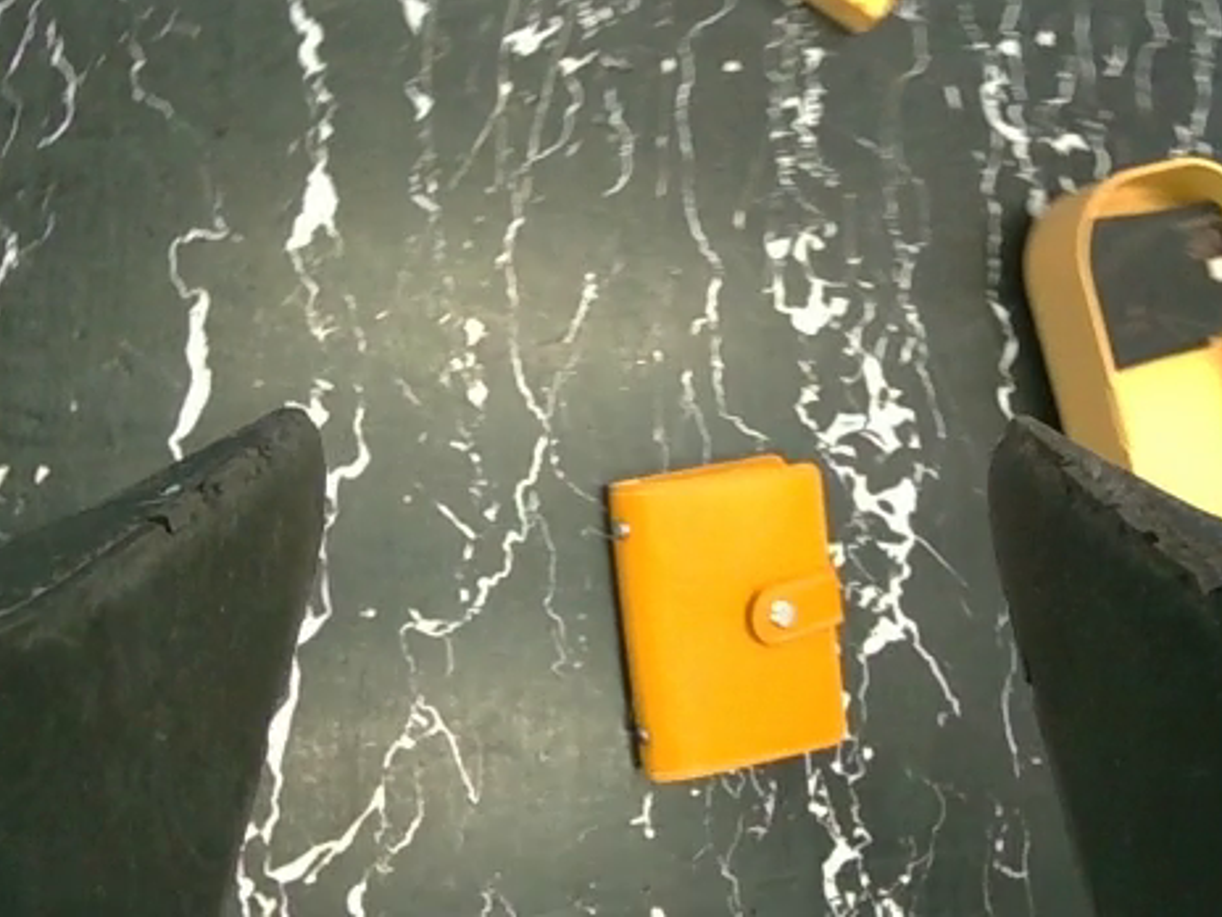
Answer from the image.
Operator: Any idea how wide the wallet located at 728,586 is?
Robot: roughly 81 millimetres
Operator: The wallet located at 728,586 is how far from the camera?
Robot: The depth is 407 millimetres.
